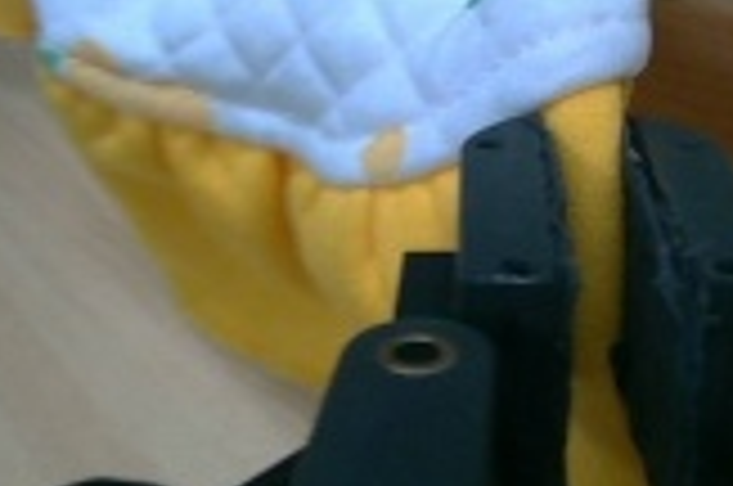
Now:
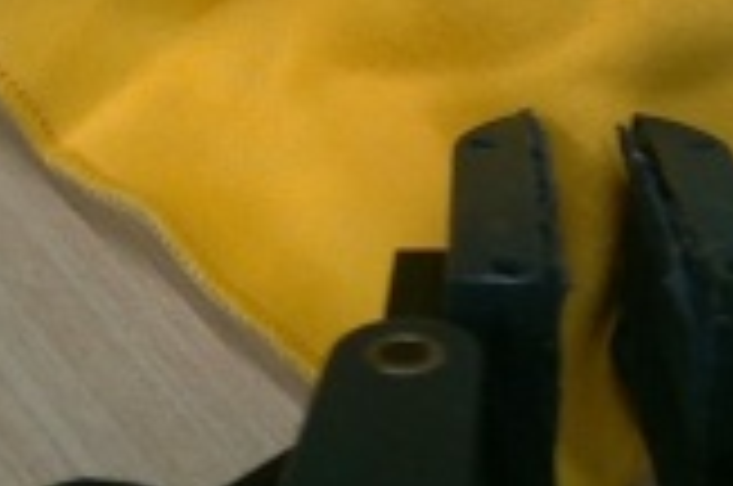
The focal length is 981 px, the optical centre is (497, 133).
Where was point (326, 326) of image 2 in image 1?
out of view
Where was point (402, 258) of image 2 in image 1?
on the gripper
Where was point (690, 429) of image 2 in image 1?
on the gripper
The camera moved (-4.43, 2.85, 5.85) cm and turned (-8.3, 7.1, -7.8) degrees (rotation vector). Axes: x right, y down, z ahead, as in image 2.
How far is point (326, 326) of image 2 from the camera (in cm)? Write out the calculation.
Same point in image 1: out of view, so can't triangulate
Estimated depth ≈ 9.2 cm
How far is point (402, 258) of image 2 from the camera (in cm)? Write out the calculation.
Same point in image 1: it moves with the camera, so can't triangulate
Estimated depth ≈ 8.4 cm
